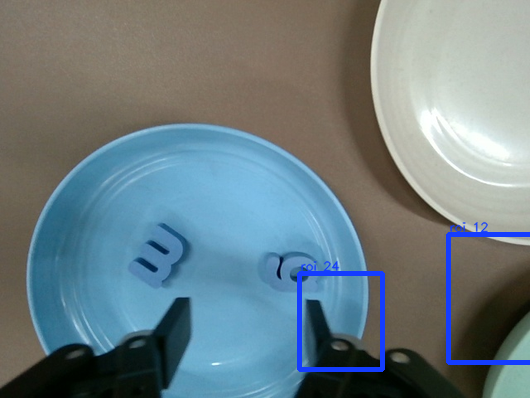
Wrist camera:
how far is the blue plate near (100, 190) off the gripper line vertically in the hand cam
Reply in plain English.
6.7 centimetres up in the wrist view.
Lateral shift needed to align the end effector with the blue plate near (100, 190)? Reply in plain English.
From here, 8.9 centimetres left.
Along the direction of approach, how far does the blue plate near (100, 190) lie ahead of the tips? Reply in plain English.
That'd be 3.1 centimetres.
